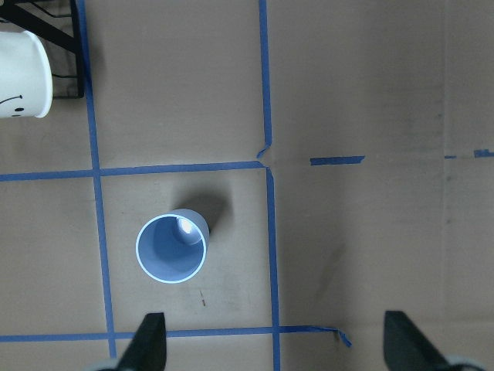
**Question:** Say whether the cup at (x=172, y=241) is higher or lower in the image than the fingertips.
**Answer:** higher

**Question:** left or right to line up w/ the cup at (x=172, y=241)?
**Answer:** left

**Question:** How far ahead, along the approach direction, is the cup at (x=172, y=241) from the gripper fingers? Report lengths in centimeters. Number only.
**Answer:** 33.0

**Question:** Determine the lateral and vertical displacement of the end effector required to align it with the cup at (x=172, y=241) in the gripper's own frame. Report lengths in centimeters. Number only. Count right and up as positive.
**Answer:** -11.9, -5.3

